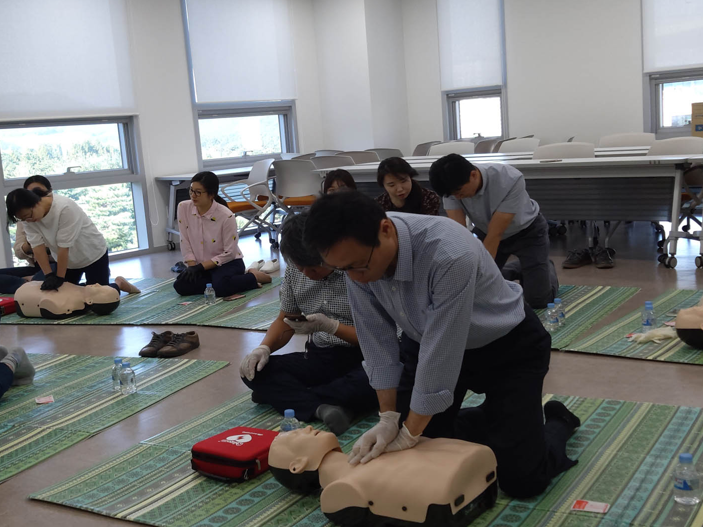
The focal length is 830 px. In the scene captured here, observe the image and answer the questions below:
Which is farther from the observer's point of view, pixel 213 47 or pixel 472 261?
pixel 213 47

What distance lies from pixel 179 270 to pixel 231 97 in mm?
3643

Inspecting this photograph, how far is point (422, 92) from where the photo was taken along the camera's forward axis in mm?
10628

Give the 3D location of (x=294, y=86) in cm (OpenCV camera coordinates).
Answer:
(-71, -221, 1025)

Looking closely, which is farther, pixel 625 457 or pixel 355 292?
pixel 625 457

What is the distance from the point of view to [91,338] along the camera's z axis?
16.5ft

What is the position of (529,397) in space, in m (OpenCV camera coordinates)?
(0.50, 0.38, 2.40)

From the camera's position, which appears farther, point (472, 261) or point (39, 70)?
point (39, 70)

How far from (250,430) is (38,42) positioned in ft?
19.6

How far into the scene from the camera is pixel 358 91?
10208mm

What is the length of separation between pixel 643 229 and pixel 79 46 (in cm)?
571

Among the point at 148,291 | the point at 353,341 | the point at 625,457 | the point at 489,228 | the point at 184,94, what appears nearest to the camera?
the point at 625,457

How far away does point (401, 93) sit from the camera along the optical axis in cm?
1063

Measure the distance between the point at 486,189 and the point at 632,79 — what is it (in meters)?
5.22

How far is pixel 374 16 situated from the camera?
10132 millimetres

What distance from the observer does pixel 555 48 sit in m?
9.52

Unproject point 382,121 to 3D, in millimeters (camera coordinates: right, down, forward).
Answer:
(380, -1766, 10320)

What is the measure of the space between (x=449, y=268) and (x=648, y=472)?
1.07m

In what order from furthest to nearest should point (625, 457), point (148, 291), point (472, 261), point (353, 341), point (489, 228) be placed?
1. point (148, 291)
2. point (489, 228)
3. point (353, 341)
4. point (625, 457)
5. point (472, 261)

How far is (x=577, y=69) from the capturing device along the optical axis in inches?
372

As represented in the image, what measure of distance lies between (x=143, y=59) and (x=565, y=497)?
726cm

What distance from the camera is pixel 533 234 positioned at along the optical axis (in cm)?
489

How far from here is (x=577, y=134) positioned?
9.56 m
